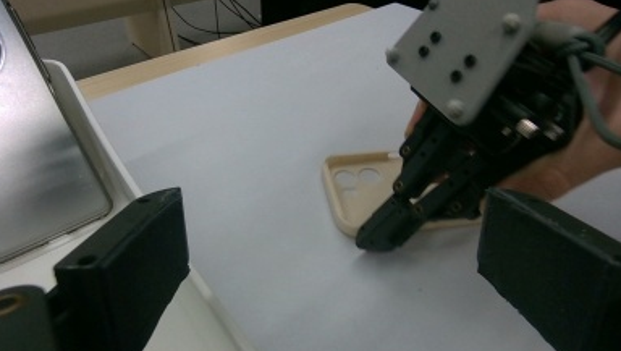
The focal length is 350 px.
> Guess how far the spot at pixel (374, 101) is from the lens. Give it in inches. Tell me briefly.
Maybe 15.3 inches.
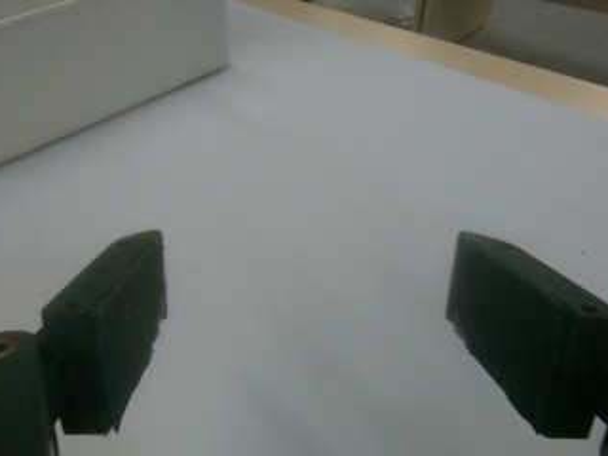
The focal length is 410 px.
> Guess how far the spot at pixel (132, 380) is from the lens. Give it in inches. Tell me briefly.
Maybe 2.9 inches.
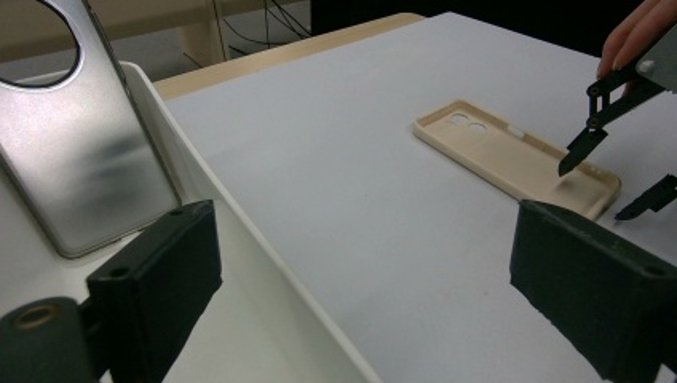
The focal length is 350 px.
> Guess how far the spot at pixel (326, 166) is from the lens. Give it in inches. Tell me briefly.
Maybe 12.0 inches.
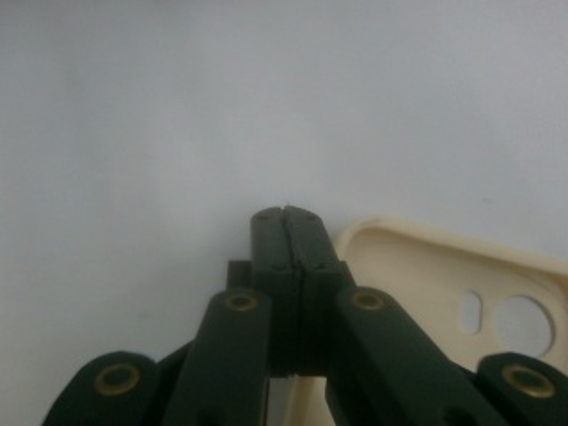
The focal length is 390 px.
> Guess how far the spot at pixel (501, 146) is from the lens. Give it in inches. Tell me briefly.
Maybe 5.3 inches.
